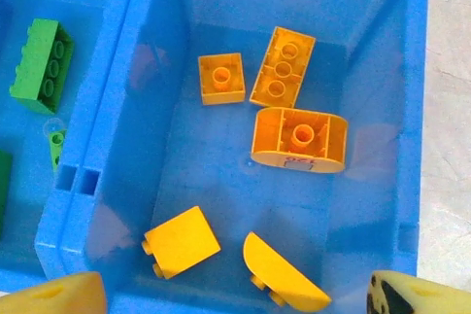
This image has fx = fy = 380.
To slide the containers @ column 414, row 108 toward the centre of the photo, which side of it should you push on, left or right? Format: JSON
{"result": "right"}

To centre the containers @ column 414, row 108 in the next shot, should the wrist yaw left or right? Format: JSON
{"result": "right"}

